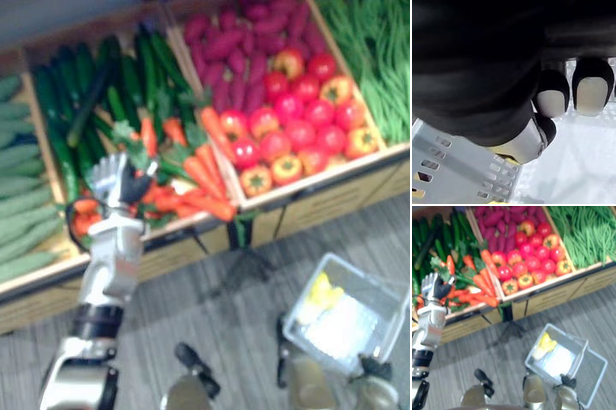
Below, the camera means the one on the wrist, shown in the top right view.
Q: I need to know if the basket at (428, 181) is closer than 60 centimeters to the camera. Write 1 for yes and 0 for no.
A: 1
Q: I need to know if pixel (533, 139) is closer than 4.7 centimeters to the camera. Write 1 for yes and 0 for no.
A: 0
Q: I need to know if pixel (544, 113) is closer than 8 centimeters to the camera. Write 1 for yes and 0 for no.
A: 0
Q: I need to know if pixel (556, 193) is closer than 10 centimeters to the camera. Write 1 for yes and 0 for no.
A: 0
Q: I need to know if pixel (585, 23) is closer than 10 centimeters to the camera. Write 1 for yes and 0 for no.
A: 1
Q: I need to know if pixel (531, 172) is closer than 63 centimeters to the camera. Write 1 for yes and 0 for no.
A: 1
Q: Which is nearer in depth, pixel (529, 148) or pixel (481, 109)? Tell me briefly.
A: Of pixel (529, 148) and pixel (481, 109), the shallower in depth is pixel (481, 109).
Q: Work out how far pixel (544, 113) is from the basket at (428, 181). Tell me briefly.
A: The direct distance between pixel (544, 113) and the basket at (428, 181) works out to 20.5 centimeters.
